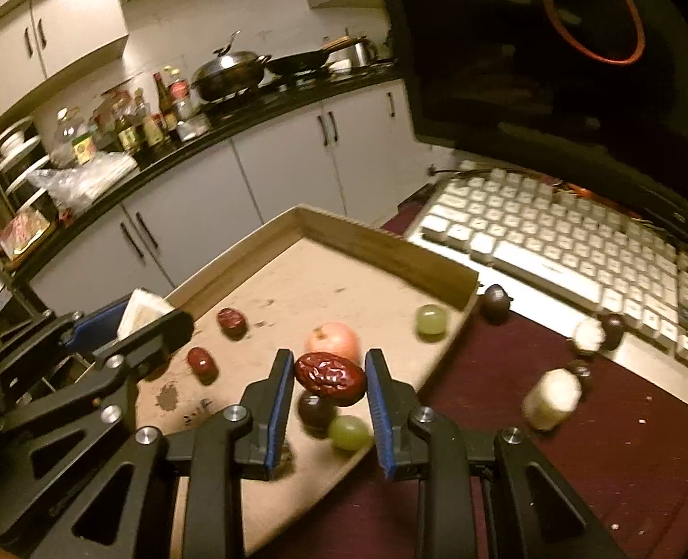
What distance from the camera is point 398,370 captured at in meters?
0.192

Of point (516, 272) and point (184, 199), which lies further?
point (184, 199)

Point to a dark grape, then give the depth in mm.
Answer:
(314, 410), 159 mm

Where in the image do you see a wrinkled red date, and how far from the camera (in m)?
(331, 379), 0.108 m

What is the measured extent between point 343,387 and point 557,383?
0.130m

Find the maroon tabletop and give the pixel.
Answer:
(596, 473)

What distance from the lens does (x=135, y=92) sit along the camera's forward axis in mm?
640

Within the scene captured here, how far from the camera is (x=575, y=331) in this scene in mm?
175

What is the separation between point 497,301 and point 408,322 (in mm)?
71

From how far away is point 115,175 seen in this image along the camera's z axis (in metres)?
0.643

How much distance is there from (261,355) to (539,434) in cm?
20.7

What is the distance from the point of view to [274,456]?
0.067m

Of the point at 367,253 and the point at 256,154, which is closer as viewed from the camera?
the point at 367,253

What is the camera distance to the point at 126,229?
2.171ft

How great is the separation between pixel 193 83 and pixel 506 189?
44.09 inches

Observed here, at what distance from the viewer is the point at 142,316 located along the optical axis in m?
0.124

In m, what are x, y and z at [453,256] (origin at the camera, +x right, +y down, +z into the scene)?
(0.099, -0.021, 0.256)

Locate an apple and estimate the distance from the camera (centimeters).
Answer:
(336, 336), 18.4 centimeters

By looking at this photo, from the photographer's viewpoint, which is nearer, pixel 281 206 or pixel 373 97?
pixel 281 206

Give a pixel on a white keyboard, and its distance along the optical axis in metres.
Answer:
(572,246), 0.207 metres

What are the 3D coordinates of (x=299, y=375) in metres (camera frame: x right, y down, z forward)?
(-0.017, 0.038, 0.112)

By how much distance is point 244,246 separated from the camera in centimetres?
27.5
